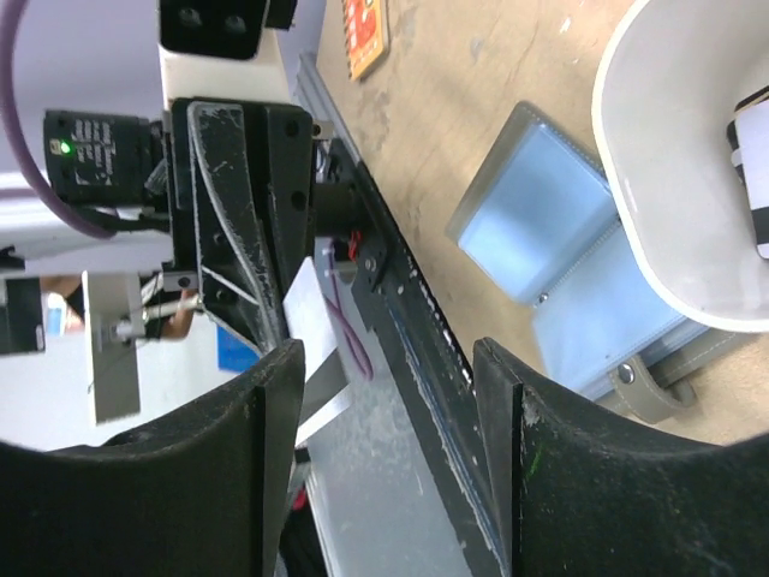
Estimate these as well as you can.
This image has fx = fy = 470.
To bring the tool in line with the holder @ [565, 265], nudge it right.
Measured along the approach axis, the fingertips are short of the holder @ [565, 265] by 3.8 inches.
The remaining forward travel before the fingers are even with the card @ [306, 307] is 1.1 inches.
